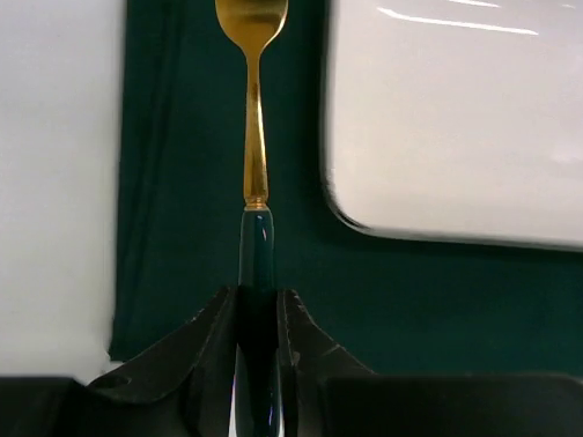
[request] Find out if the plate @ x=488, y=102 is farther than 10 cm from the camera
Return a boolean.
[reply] True
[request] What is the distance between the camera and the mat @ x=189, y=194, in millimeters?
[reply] I'd say 229 mm.
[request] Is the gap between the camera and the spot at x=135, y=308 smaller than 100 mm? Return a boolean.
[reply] False
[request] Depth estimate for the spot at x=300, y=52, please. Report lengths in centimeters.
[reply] Around 25.5 cm.
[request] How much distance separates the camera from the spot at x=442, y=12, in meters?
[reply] The depth is 0.254 m.
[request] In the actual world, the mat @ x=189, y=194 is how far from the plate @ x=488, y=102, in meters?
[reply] About 0.173 m, straight-line.
